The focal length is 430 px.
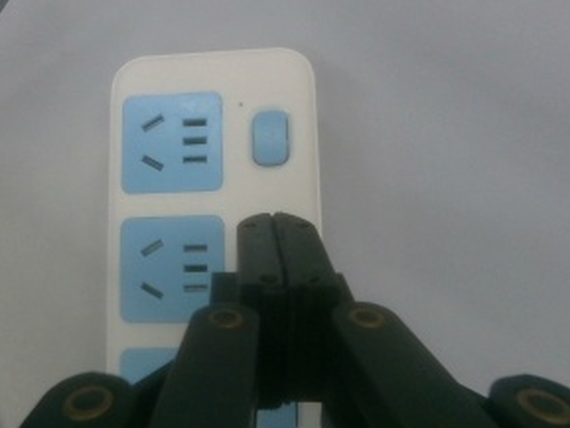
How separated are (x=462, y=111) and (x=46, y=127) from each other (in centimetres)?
16.7

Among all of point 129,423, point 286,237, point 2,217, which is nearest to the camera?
point 129,423

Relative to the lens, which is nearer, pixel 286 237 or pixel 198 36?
pixel 286 237

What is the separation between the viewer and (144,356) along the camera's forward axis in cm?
13.1

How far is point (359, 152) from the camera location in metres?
0.171

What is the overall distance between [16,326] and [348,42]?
0.572 feet

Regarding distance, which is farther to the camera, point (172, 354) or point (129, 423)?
point (172, 354)

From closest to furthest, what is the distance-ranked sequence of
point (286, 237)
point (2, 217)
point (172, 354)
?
1. point (286, 237)
2. point (172, 354)
3. point (2, 217)

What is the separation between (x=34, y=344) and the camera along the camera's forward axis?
0.515ft

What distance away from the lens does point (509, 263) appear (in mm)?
168

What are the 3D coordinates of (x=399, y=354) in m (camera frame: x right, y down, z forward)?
(0.016, 0.020, 0.064)

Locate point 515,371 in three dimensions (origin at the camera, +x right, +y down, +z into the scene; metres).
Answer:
(0.082, 0.057, 0.163)

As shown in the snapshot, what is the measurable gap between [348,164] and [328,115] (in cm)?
2.1

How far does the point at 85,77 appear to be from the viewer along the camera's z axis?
0.171m

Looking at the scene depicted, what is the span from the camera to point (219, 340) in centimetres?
6.5

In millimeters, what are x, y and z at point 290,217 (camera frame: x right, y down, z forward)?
(1, 1, 120)

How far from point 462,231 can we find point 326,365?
0.364 ft

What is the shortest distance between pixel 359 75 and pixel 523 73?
0.062 meters

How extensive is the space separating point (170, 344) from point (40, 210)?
0.083 m

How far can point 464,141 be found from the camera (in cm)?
17.3

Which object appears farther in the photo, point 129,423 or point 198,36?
point 198,36

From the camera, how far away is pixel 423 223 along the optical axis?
0.169 m

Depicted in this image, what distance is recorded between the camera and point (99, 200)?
16.5 centimetres
